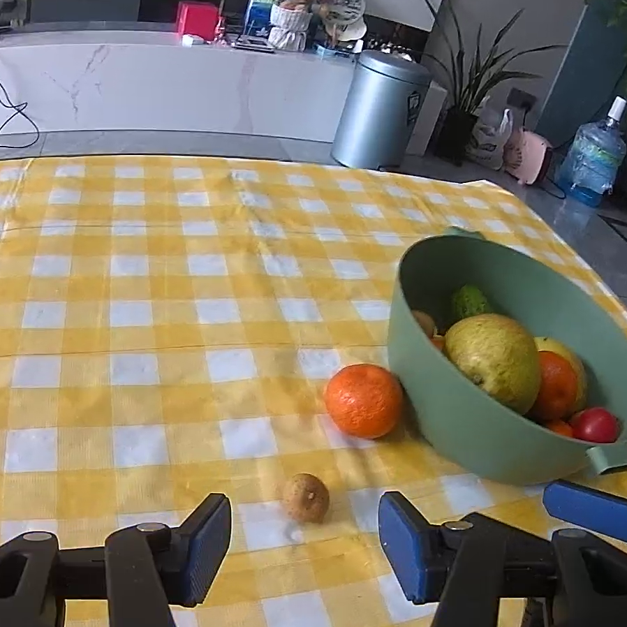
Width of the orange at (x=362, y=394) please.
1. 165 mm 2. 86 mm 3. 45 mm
3

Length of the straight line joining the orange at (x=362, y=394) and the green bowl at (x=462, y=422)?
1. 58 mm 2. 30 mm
1

